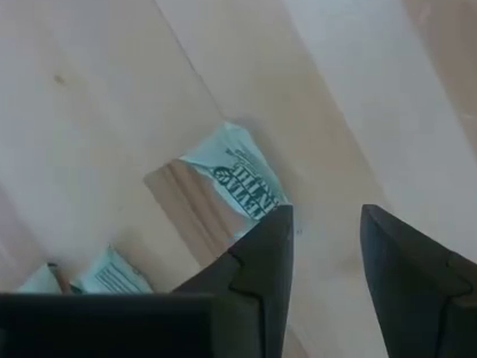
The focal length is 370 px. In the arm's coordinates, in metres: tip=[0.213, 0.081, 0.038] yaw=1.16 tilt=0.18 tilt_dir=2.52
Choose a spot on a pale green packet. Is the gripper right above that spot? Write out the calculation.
Pale green packet: at (228, 160)
Going straight down, the gripper lands at: (311, 175)
Offset right in the image ≈ -0.034 m
Offset up in the image ≈ 0.008 m
Image right, in the arm's axes = (cos(yaw), sin(yaw)) = (cos(1.16), sin(1.16)) = (0.399, 0.917)
Image up, in the arm's axes = (-sin(yaw), cos(yaw)) = (-0.917, 0.399)
Move = offset right × image right + offset up × image up = -0.034 × (0.399, 0.917) + 0.008 × (-0.917, 0.399) = (-0.021, -0.028) m
Target = tip + move = (0.213, 0.081) + (-0.021, -0.028) = (0.192, 0.053) m
Distance to move = √((-0.021)² + (-0.028)²) = 0.035 m
Lined up (within 0.02 m)? 0.035 ≥ 0.02, so no
